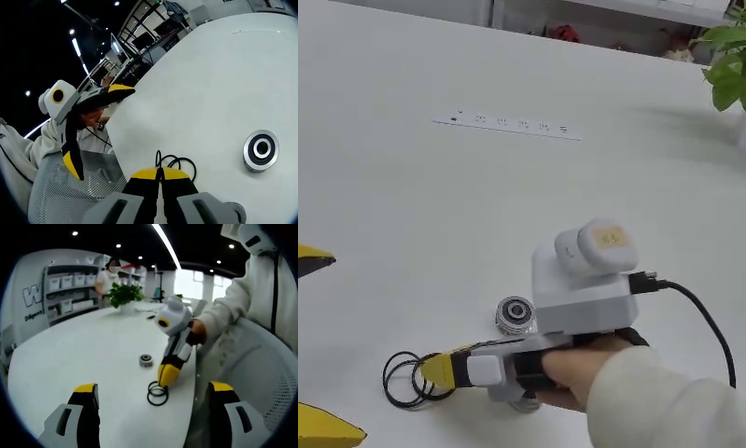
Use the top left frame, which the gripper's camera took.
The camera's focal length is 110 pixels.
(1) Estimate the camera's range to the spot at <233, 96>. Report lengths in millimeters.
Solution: It's roughly 127 millimeters from the lens.
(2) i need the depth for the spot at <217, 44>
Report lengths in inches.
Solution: Roughly 10.2 inches.
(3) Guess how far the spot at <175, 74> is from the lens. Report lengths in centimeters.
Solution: Close to 31.2 centimeters.
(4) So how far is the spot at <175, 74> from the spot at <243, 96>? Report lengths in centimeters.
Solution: Straight line: 22.5 centimeters.
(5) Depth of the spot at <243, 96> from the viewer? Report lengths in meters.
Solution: I'd estimate 0.113 meters.
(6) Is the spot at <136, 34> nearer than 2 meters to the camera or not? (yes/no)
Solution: No.
